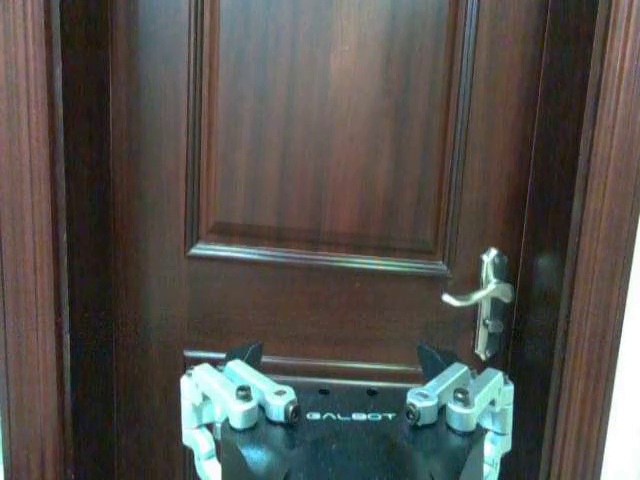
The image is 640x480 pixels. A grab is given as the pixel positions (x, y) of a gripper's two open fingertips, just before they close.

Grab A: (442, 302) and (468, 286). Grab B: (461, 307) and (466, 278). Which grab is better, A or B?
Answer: B

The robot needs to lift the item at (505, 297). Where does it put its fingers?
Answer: [[481, 304], [483, 268]]

